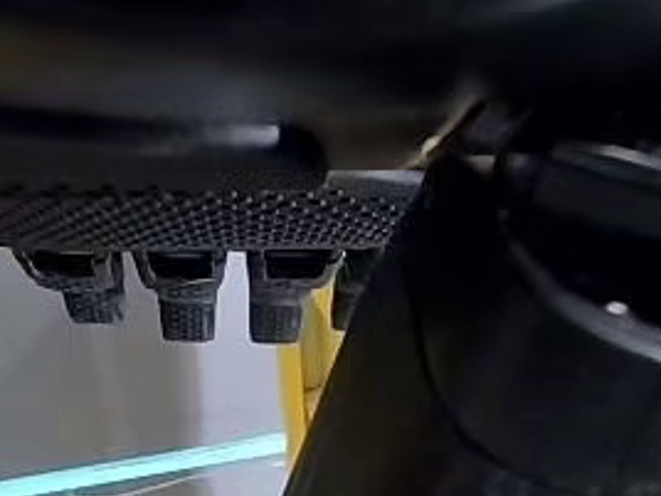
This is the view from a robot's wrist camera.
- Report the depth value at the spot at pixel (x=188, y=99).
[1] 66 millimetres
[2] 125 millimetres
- 1
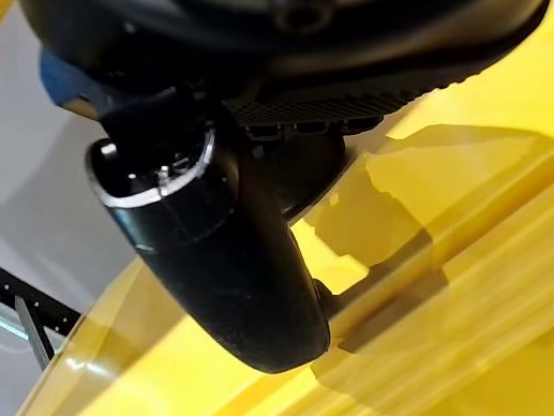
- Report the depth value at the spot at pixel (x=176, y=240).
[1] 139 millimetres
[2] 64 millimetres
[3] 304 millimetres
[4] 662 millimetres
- 2
